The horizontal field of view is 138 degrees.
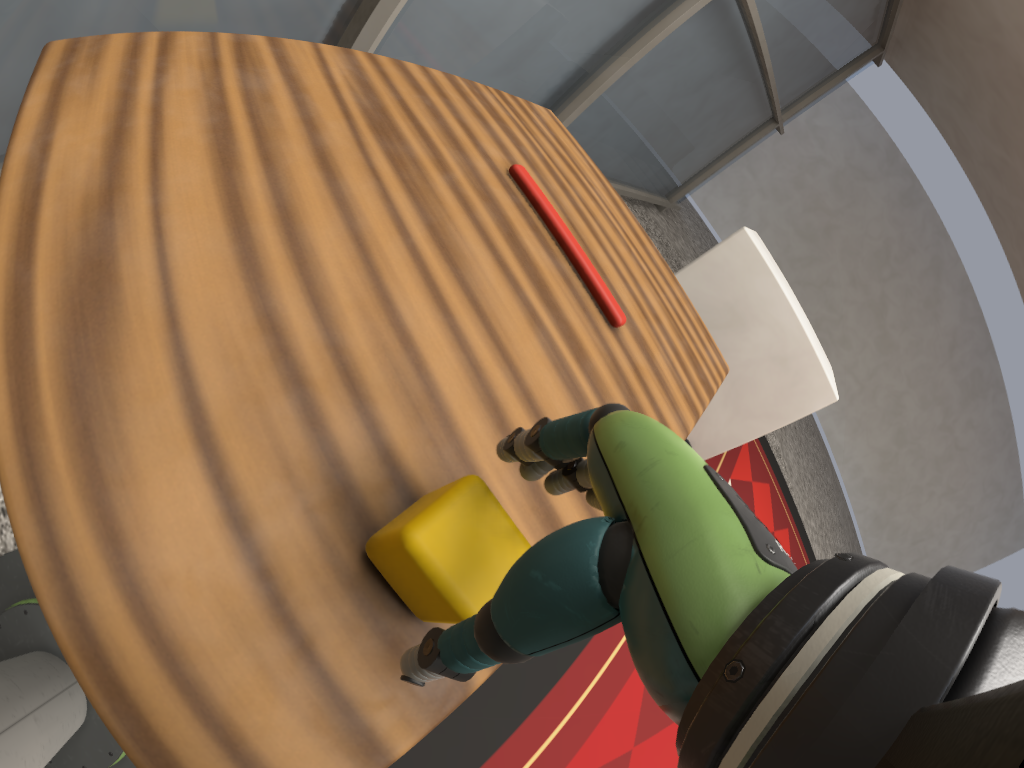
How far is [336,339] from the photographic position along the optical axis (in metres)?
0.261

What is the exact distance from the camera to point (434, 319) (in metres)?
0.325

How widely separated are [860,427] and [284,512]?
8.082m

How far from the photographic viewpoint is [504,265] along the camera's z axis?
418 mm

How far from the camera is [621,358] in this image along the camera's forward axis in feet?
1.596

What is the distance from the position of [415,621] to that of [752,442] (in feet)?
10.807

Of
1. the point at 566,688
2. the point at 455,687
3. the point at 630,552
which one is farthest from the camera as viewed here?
the point at 566,688

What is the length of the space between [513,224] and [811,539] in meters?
4.349

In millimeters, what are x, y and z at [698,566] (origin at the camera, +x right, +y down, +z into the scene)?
(36, 35, 72)

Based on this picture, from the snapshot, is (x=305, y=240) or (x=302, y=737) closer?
(x=302, y=737)

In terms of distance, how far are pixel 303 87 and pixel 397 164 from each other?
15.2 cm

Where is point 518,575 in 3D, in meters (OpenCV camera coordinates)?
(0.002, 0.049, 0.101)

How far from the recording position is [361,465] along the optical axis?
0.237m

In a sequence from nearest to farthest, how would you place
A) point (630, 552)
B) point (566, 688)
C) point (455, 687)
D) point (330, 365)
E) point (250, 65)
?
point (630, 552), point (455, 687), point (330, 365), point (250, 65), point (566, 688)

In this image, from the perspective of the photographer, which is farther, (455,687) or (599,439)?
(455,687)

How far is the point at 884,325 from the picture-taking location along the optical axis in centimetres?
488.0

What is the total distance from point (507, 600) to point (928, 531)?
30.952 feet

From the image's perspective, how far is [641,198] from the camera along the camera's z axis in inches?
134.50

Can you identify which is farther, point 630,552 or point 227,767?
point 227,767

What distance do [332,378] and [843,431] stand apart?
8.030 meters

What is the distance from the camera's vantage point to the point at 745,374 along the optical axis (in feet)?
5.856

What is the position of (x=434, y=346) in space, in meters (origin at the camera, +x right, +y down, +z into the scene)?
(-0.058, -0.028, 0.313)

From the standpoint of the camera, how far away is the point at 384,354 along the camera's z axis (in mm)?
281
